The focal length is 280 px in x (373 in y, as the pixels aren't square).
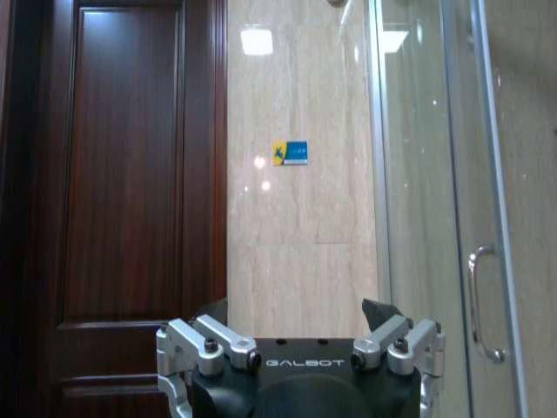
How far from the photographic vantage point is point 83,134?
104.9 cm

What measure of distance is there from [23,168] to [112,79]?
0.384 m

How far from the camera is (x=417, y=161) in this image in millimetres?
812

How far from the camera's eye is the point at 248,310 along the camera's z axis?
35.61 inches

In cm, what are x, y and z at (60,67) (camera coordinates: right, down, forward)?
(-84.5, -41.4, 107.3)

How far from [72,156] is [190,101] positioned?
0.457 metres

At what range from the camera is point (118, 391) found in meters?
0.960

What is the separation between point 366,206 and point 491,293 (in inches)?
18.58

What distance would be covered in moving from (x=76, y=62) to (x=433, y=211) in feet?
4.260

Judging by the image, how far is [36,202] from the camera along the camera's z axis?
101.9cm

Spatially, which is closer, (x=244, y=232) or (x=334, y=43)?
(x=244, y=232)

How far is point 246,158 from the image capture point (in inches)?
37.75

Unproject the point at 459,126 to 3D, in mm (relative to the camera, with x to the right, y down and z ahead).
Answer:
(352, -127, 557)

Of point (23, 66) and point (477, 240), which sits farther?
point (23, 66)

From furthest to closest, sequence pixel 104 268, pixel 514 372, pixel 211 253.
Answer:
pixel 104 268
pixel 211 253
pixel 514 372

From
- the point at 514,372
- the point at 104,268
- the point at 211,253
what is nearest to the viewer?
the point at 514,372

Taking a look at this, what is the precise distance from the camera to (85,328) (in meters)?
0.973

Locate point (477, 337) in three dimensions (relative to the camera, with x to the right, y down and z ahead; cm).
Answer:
(35.7, 17.1, 51.1)

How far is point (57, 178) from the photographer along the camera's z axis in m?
1.029

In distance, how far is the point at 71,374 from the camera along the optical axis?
3.149ft

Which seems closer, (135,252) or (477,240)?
(477,240)

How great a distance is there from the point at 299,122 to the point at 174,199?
50.0 cm

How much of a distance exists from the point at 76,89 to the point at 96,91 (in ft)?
0.247
